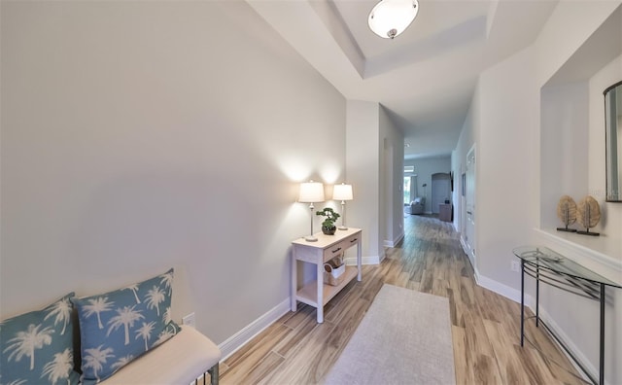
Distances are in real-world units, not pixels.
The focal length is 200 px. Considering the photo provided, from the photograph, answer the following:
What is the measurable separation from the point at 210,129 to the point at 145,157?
17.5 inches

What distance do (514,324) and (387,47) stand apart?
320 cm

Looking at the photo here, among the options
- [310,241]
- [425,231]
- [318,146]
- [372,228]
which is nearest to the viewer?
[310,241]

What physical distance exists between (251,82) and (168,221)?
4.16 ft

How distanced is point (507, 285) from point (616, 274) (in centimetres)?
149

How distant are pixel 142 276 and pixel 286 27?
88.7 inches

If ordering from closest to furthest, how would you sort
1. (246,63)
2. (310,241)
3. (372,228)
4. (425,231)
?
(246,63)
(310,241)
(372,228)
(425,231)

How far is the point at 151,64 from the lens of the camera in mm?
1149

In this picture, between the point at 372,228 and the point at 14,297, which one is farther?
the point at 372,228

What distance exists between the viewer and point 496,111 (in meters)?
2.45

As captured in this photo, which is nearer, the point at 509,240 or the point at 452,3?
the point at 452,3

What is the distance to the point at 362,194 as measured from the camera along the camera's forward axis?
3418 mm

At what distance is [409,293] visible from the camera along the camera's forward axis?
2.47 meters

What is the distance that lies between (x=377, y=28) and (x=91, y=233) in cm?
226

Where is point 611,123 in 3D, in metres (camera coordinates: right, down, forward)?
(2.15, -0.49, 1.45)

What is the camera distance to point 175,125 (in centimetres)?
125

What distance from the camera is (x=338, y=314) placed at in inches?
81.7

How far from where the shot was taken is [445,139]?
5.99 metres

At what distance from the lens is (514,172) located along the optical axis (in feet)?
7.57

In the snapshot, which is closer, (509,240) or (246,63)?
(246,63)

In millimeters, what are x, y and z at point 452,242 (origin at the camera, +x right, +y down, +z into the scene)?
(3286, 1163, 4730)

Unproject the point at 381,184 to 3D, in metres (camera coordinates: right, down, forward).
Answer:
(1.26, -0.15, 3.63)

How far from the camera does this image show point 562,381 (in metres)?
1.32
